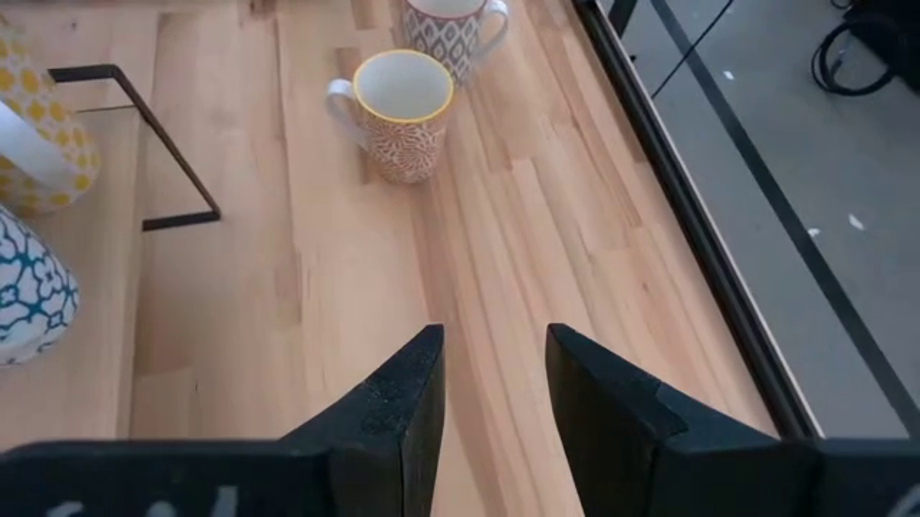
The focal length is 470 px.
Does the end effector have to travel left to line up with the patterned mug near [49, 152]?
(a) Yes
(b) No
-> (a)
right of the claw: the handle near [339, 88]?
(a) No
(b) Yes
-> (a)
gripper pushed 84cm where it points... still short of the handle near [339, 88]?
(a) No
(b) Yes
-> (a)
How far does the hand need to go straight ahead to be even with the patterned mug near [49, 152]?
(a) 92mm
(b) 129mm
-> (b)
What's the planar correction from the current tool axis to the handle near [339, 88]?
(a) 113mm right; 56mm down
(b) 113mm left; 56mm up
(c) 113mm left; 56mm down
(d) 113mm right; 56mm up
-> (b)
